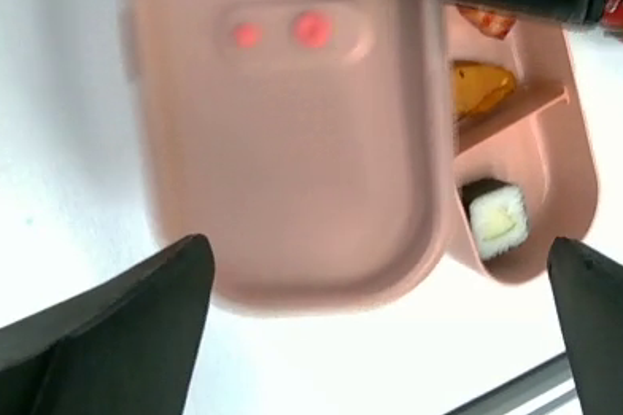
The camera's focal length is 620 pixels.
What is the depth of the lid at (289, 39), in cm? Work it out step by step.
Real size ≈ 9.7 cm
Endpoints: (134, 50), (441, 30)
Size in the image = √((441 - 134)² + (50 - 30)²) = 308 px
Distance = focal length × real size / size in the image = 620 × 9.7 / 308 = 19.5 cm
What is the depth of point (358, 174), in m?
0.202
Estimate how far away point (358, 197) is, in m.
0.203
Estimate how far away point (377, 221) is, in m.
0.204
